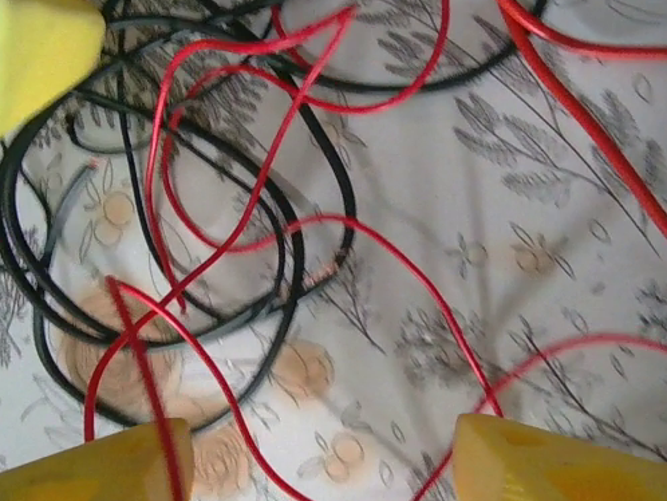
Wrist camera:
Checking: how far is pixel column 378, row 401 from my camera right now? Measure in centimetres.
14.4 cm

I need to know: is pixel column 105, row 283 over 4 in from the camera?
Yes

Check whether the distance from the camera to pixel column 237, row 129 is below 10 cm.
No

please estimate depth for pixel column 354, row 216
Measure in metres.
0.143 m

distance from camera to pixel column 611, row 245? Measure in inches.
5.2 in

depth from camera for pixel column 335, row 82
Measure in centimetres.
14.3 cm

